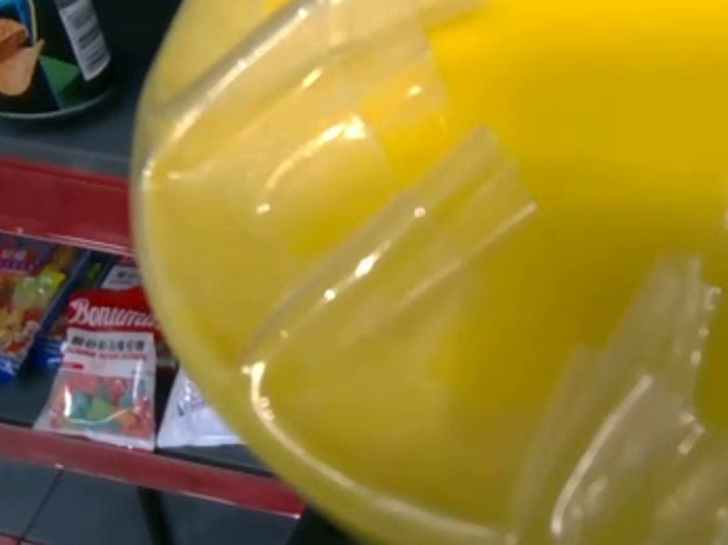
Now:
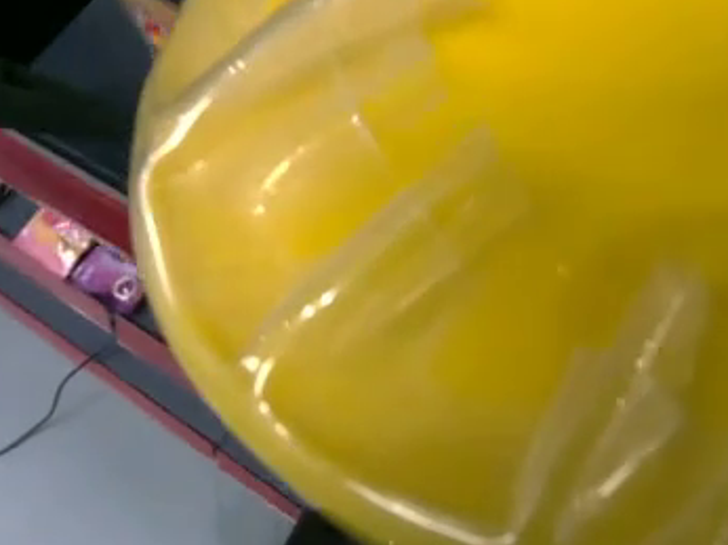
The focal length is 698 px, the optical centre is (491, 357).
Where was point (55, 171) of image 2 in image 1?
out of view
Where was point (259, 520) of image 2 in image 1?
out of view
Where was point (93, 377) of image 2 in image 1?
out of view
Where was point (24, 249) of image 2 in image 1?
out of view
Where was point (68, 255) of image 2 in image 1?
out of view
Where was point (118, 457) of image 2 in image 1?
out of view
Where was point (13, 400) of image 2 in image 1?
out of view
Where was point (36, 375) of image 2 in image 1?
out of view
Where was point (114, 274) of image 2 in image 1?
out of view
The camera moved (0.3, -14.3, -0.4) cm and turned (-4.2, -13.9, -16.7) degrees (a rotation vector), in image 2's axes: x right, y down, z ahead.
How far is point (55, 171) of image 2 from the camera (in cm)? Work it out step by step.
In image 1: out of view, so can't triangulate
Depth: about 43.0 cm
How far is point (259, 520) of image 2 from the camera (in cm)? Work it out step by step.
In image 1: out of view, so can't triangulate
Depth: about 124.1 cm
